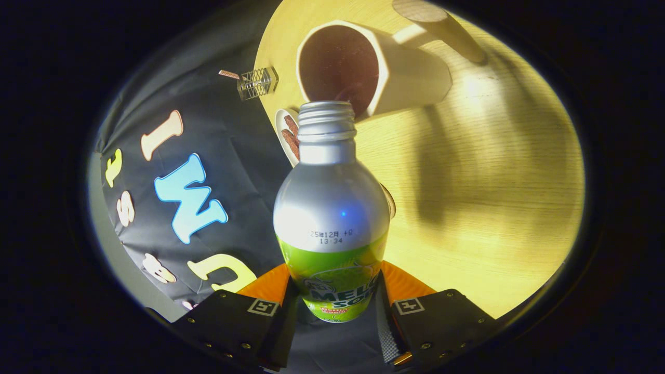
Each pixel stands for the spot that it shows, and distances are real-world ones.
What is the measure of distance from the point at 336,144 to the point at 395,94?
0.214 ft

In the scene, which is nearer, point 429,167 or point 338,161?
point 338,161

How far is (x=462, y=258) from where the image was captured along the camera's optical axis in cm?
22.9

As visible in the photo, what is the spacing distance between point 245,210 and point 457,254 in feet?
2.19

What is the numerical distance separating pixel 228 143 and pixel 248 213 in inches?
12.81

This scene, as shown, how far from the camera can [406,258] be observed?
1.255ft

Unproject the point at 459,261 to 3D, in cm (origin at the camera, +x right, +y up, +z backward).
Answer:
(23.0, -14.6, -23.7)

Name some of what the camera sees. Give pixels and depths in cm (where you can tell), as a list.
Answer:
- pale wooden table [483,208]: 16.2 cm
- silver-and-green aluminium soda bottle [332,218]: 7.2 cm
- white hexagonal cup [410,72]

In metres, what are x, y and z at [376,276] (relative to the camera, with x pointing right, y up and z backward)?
(0.028, -0.068, -0.107)

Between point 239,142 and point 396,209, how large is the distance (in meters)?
0.61

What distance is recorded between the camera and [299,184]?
0.08m

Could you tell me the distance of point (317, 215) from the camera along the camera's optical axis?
0.07 metres

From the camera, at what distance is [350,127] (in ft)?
0.25

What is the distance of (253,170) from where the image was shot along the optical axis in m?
0.59

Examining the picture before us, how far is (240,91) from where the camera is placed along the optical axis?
0.34m

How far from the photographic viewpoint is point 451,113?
13.3 centimetres

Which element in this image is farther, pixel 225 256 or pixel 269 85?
pixel 225 256

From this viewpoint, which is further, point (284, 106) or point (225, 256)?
point (225, 256)
